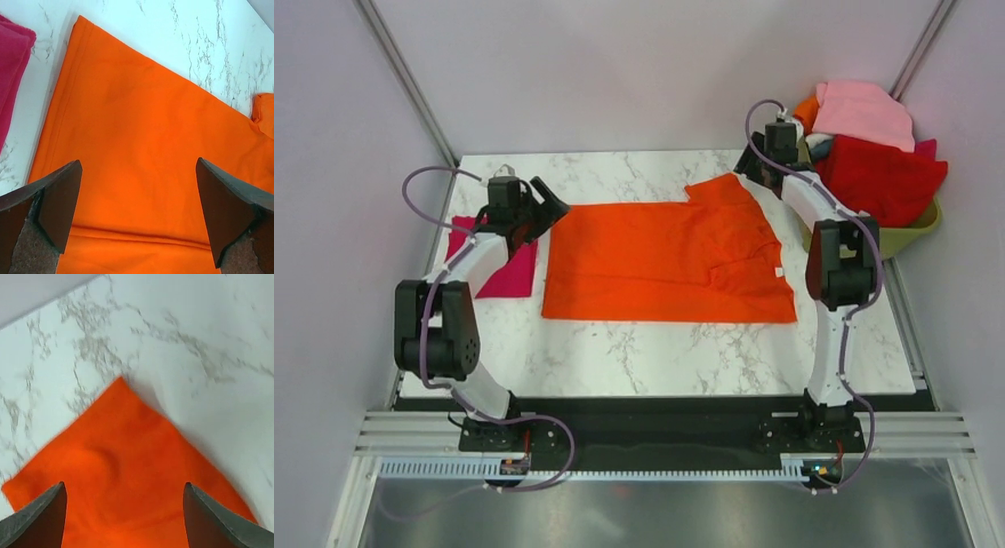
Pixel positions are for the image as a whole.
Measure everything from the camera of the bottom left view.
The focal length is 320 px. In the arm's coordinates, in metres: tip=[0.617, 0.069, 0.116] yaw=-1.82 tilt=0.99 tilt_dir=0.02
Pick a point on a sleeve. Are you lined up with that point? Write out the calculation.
Sleeve: pixel (123, 492)
Going straight down, the gripper lands at: (171, 485)
Gap right in the image ≈ -0.039 m
Gap up in the image ≈ -0.006 m
Image right, in the arm's axes = (cos(yaw), sin(yaw)) = (cos(-1.82), sin(-1.82)) = (-0.247, -0.969)
Image up, in the arm's axes = (-sin(yaw), cos(yaw)) = (0.969, -0.247)
Move = gap right * image right + gap up * image up = -0.039 * (-0.247, -0.969) + (-0.006) * (0.969, -0.247) = (0.004, 0.039) m
Target = tip + move = (0.617, 0.069) + (0.004, 0.039) = (0.621, 0.108) m
Distance to move = sqrt(0.004^2 + 0.039^2) = 0.039 m
Lined up (within 0.02 m)? 0.039 >= 0.02, so no
